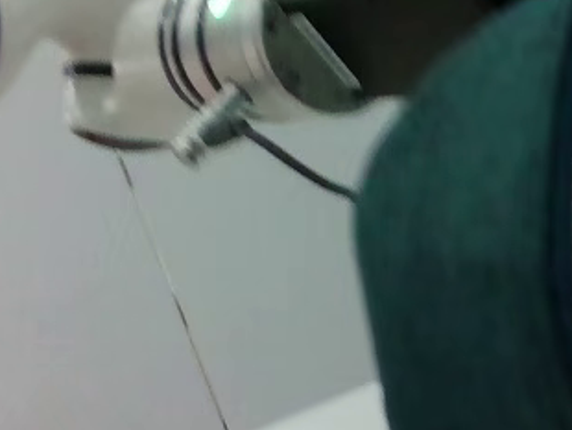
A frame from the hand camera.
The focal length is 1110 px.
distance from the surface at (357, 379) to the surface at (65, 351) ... 0.4 m
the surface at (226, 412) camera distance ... 1.4 m
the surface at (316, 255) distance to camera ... 1.4 m
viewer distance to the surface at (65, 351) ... 1.4 m
